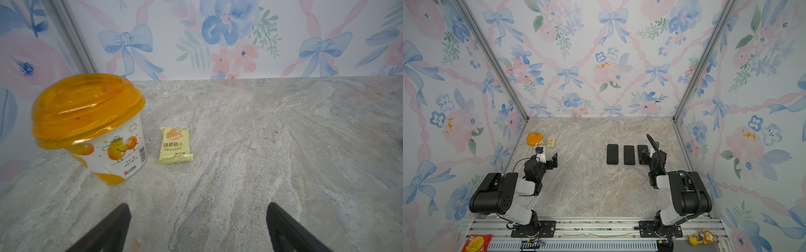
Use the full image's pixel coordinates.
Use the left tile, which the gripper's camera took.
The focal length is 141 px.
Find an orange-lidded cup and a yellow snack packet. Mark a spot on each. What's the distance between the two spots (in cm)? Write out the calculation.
Orange-lidded cup: pixel (87, 122), depth ≈ 12.1 cm
Yellow snack packet: pixel (175, 145), depth ≈ 21.9 cm
Offset in the image plane ≈ 6.7 cm
Depth offset = 21.9 - 12.1 = 9.8 cm
Straight-line distance = √(offset in the image plane² + depth offset²) = √(6.7² + 9.8²) = 11.9 cm
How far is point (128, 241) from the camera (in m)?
0.149
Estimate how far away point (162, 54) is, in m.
0.406
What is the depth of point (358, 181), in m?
0.193
